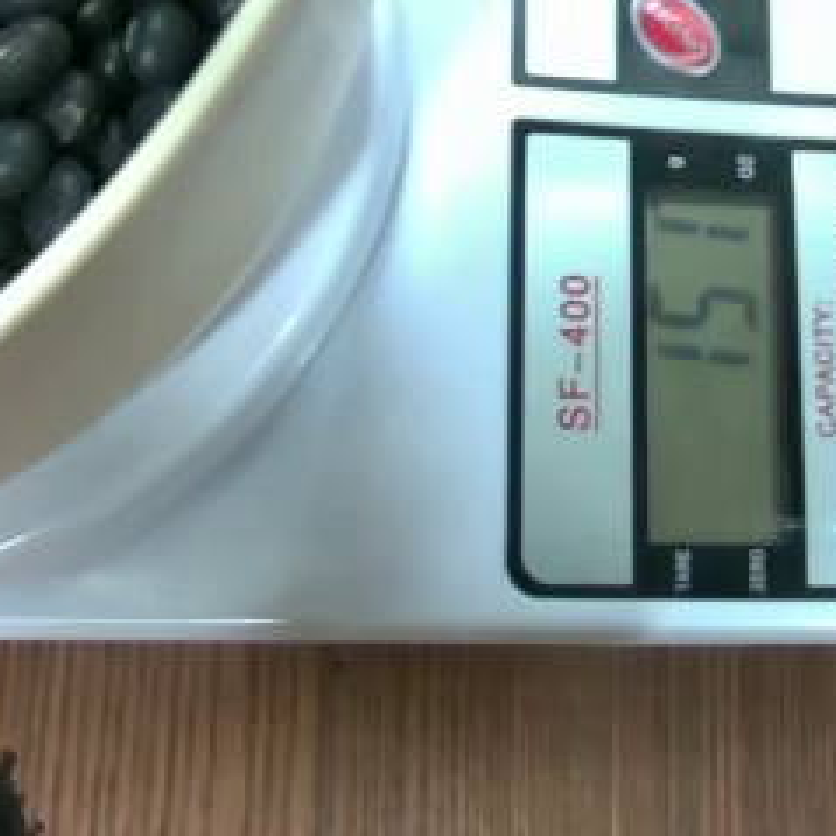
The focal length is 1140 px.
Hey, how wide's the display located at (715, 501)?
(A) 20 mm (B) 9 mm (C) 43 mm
A
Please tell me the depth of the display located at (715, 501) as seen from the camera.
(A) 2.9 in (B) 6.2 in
B
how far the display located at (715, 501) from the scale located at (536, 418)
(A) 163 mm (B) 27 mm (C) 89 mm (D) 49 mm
B
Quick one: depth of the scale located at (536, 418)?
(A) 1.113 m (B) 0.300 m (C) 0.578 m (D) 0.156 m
D
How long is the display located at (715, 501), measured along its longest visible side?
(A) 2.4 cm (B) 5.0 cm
B
